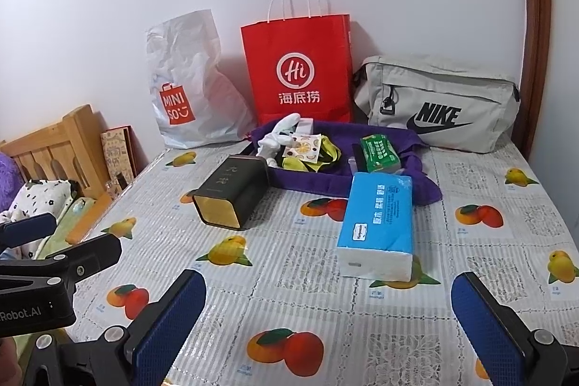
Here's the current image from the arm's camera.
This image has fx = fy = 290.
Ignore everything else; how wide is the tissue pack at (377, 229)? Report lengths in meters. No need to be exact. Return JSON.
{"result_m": 0.09}
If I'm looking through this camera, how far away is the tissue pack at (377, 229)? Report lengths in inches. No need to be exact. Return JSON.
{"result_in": 13}
